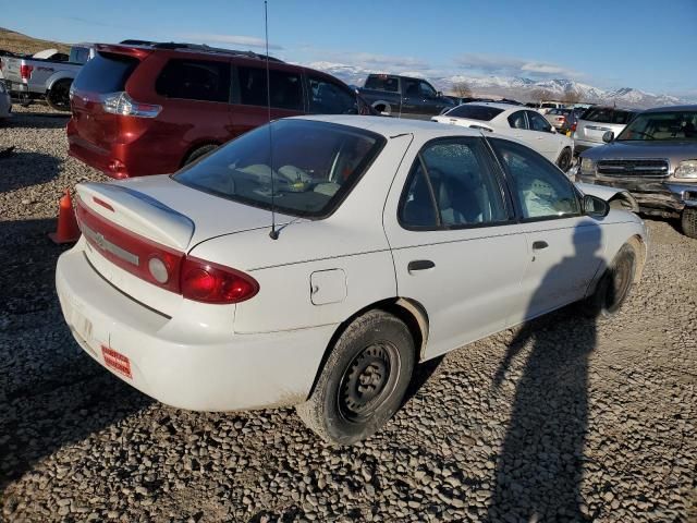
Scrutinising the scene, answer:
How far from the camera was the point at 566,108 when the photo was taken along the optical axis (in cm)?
3103

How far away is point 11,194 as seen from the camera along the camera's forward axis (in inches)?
253

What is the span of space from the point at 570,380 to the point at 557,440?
0.76 metres

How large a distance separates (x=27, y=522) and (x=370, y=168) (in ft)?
6.97

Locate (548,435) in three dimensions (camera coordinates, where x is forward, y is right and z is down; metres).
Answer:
(3.03, 1.13, 0.98)

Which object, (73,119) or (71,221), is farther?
(73,119)

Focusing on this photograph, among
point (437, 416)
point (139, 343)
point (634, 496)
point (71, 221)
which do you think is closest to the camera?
point (139, 343)

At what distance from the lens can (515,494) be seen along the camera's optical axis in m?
2.56

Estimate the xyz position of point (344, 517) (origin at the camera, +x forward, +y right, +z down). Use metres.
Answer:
(2.32, -0.02, 1.11)

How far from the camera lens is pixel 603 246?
416 centimetres

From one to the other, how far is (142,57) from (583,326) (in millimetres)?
5225

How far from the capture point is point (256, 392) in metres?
2.28

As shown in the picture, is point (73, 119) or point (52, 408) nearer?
point (52, 408)

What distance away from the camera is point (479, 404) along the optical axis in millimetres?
3258

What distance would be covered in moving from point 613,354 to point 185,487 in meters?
3.25

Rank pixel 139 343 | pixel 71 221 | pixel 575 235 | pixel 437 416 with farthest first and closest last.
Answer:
pixel 71 221, pixel 575 235, pixel 437 416, pixel 139 343

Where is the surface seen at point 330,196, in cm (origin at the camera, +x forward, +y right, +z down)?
(265, -9, -32)

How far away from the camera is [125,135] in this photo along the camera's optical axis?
5.49 meters

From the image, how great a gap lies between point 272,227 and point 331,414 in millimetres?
965

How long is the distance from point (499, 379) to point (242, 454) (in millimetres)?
1793

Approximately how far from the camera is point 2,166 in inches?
304

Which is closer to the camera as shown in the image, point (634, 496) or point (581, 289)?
point (634, 496)

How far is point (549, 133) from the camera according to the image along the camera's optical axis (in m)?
12.2
